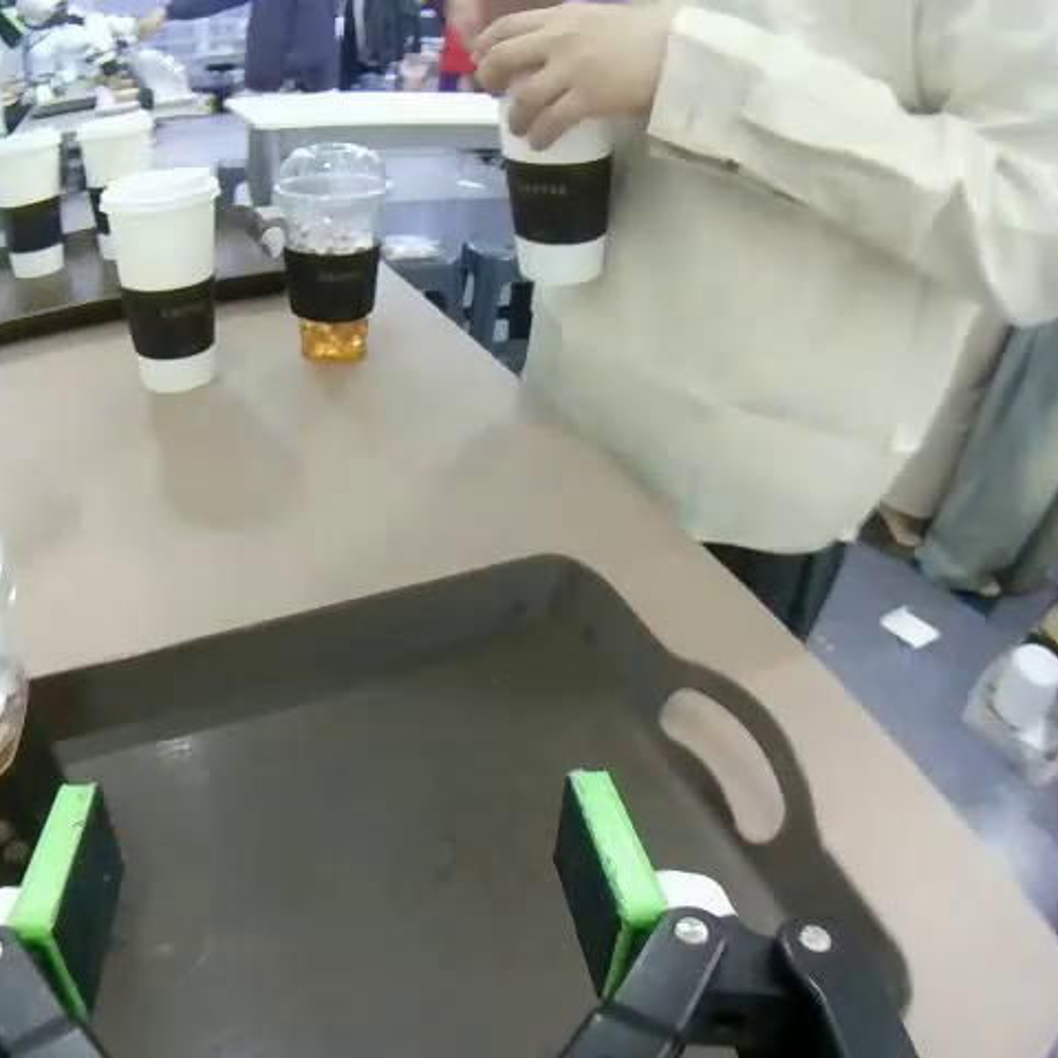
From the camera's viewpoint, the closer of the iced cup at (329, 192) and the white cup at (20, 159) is the iced cup.
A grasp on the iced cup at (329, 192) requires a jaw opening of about 7.3 cm.
